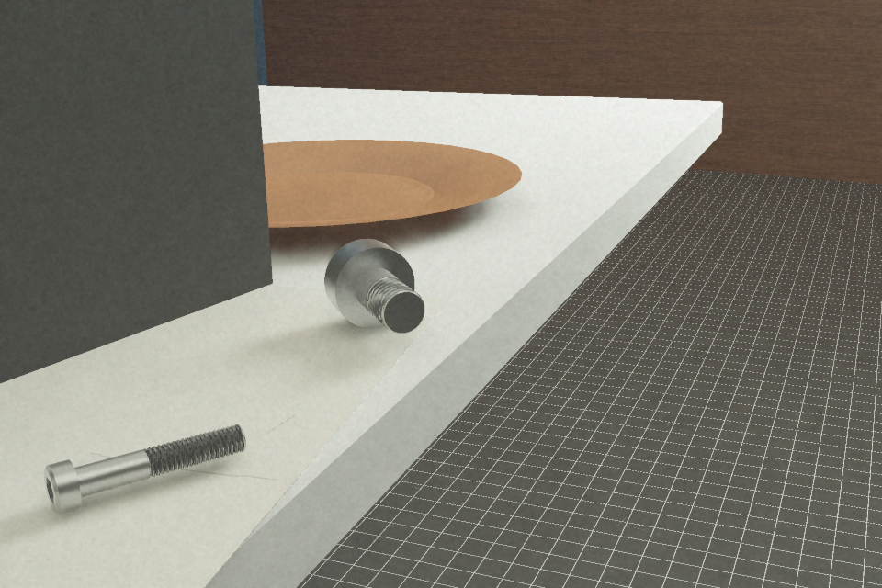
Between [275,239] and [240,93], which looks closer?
[240,93]

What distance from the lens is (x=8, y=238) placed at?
341 mm

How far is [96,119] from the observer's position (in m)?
0.36

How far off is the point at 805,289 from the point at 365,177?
1.97 m

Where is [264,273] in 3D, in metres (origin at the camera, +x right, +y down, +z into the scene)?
(-0.073, -0.009, 0.440)

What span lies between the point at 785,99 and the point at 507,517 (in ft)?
7.98

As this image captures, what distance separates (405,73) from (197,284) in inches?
149.44

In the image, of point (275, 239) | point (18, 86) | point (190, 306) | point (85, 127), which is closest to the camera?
point (18, 86)

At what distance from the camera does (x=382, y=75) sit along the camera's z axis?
4162 mm

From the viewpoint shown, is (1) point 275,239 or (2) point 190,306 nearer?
(2) point 190,306

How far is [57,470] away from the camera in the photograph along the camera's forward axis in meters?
0.26

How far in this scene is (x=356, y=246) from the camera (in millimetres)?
386

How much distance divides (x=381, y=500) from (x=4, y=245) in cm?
122.5

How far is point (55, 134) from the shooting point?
1.144 ft

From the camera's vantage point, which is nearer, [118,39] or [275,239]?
[118,39]

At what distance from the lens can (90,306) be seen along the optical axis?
371 millimetres

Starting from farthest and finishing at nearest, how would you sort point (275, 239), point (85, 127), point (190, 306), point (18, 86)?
point (275, 239)
point (190, 306)
point (85, 127)
point (18, 86)

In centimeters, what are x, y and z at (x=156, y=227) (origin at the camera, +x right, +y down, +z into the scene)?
(-10.4, -2.4, 38.9)

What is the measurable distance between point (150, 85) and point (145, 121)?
1.3cm

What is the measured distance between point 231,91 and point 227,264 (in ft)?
0.22

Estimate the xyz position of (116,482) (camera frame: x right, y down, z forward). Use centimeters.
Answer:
(-8.2, 4.8, 27.0)

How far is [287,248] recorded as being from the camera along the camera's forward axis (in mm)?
498

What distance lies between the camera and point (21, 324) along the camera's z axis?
350 mm
